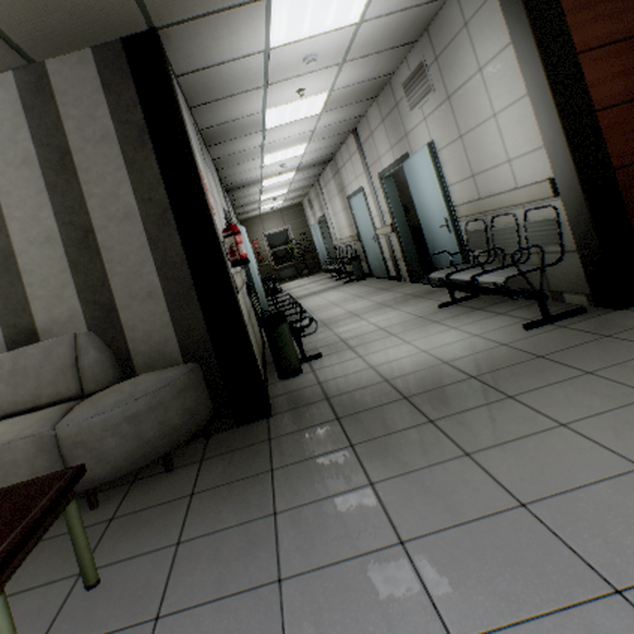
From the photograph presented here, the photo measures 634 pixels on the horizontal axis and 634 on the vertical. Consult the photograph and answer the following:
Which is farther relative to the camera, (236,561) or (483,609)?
(236,561)

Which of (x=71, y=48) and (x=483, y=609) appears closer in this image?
(x=483, y=609)

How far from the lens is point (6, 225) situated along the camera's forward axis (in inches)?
140

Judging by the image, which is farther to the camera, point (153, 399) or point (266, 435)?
point (266, 435)

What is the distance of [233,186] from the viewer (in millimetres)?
11901

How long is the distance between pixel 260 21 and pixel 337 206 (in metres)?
10.0

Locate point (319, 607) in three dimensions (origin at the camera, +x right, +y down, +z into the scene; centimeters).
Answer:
(-1, 99, 184)

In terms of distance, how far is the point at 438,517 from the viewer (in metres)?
2.17

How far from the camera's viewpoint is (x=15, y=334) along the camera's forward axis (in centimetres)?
367

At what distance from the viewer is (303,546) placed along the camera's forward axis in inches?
87.0

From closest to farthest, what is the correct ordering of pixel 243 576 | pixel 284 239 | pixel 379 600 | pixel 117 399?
1. pixel 379 600
2. pixel 243 576
3. pixel 117 399
4. pixel 284 239

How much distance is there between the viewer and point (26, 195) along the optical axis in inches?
140

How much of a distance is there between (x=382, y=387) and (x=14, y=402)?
9.29ft

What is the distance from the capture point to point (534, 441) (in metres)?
2.57

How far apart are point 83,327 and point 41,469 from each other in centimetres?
115

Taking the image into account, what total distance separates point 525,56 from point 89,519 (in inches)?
190

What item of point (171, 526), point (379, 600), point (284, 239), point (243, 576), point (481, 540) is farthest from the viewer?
point (284, 239)

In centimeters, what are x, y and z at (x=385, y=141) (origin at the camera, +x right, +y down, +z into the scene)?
(116, -306, 815)

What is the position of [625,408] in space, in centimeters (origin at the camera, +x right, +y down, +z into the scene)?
(150, 42, 266)

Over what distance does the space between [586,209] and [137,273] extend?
371cm

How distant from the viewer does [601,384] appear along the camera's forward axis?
2.99 metres

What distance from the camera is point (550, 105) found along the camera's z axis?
403cm

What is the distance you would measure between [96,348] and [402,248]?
6.70 m
